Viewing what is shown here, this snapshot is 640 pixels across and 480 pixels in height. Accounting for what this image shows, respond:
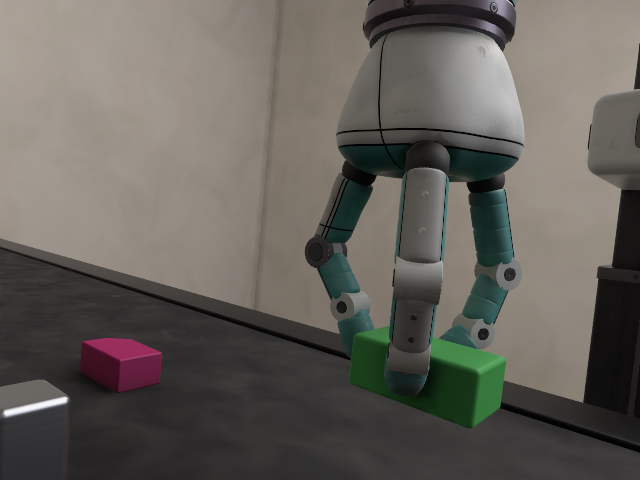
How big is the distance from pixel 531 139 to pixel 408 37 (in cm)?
270.7

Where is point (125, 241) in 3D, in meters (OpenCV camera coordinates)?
(-1.184, 0.009, 3.033)

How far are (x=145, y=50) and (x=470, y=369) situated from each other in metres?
3.26

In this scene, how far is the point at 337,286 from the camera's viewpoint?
22.6 centimetres

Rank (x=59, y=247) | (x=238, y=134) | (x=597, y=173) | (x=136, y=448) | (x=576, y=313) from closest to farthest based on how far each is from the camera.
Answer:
(x=136, y=448) < (x=597, y=173) < (x=576, y=313) < (x=59, y=247) < (x=238, y=134)

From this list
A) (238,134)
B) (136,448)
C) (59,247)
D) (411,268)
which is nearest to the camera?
(411,268)

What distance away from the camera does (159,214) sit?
319.4cm

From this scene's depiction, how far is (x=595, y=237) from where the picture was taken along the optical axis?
242.5 centimetres

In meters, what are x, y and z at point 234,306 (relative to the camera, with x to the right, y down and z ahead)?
(-0.111, 0.087, 0.649)

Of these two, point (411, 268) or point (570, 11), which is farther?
point (570, 11)

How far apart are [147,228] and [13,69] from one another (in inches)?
43.65

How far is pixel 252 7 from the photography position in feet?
11.81

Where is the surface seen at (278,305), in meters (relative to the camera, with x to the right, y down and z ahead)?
(-0.313, 0.495, 3.764)

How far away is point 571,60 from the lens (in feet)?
8.22

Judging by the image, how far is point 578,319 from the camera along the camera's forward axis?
8.093 ft

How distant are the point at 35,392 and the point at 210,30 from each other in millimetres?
3600

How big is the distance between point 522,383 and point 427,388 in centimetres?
274.3

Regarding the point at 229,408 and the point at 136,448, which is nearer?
the point at 136,448

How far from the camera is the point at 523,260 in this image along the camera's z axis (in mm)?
2637

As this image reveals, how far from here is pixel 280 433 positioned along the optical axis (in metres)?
0.30

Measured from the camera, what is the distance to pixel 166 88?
313.8cm

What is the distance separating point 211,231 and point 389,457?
334.6 cm

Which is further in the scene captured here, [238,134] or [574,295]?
[238,134]
